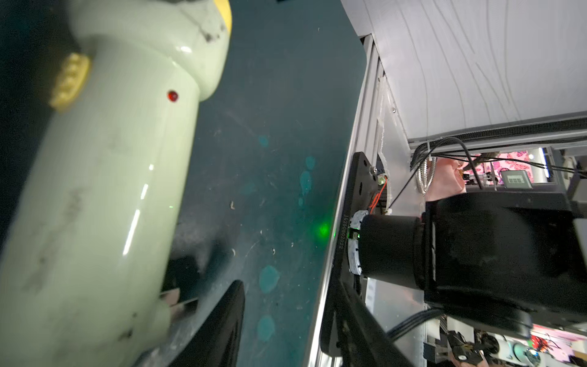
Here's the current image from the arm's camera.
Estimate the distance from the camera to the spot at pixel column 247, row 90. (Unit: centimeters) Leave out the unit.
13.3

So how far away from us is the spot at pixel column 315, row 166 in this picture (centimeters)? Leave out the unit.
18.7

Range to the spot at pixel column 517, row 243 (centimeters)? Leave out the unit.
13.4

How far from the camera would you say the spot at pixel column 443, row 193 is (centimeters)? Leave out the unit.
61.4

